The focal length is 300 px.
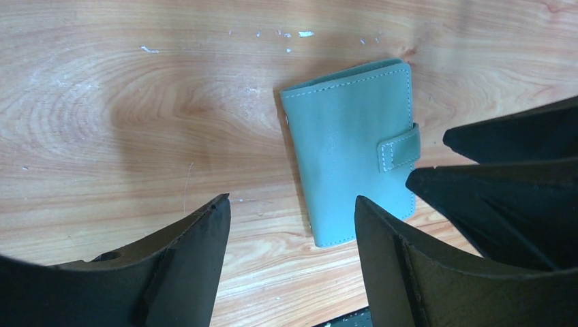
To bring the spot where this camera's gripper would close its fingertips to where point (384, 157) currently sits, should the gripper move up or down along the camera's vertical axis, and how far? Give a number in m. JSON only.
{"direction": "up", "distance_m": 0.023}

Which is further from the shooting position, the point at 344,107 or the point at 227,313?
the point at 227,313

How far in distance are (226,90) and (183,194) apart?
0.059 metres

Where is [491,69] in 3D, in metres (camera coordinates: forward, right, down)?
(0.232, 0.157, -0.078)

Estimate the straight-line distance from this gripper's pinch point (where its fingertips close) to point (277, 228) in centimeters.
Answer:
4.7

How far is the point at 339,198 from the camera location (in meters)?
0.182

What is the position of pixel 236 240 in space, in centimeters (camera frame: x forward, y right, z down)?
(17.9, -3.5, 4.5)

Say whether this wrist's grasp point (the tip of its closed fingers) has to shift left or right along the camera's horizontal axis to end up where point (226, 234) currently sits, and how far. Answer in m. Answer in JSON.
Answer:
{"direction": "left", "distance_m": 0.030}

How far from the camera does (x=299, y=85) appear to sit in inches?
6.45

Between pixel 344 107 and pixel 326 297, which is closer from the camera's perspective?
pixel 344 107

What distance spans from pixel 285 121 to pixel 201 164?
0.173 ft

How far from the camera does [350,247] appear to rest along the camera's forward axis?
22.4 centimetres

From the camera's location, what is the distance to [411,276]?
7.8cm

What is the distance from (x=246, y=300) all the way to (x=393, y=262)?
13.6 cm

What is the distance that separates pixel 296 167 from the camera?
18.3 centimetres

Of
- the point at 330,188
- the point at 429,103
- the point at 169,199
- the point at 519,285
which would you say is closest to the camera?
the point at 519,285

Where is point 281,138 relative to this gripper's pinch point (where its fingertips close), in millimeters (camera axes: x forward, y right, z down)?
(23, -6, -34)

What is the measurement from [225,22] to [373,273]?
0.131 meters

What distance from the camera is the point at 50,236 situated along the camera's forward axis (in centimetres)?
13.6

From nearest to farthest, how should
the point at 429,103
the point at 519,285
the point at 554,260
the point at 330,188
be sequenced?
the point at 519,285
the point at 554,260
the point at 330,188
the point at 429,103

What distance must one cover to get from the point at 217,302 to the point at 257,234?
51 millimetres

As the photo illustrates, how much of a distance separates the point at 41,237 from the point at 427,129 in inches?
9.52

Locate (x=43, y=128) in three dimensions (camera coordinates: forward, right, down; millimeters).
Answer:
(123, -106, -16)

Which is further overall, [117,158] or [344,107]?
[344,107]

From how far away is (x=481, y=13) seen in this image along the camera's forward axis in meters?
0.210

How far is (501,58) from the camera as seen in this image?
233 mm

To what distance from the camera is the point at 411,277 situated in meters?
0.078
